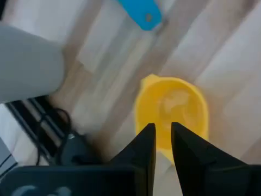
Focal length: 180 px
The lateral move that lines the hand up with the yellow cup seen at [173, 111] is 2.3 cm to the right.
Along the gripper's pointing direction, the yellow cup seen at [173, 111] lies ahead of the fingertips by 10.7 cm.
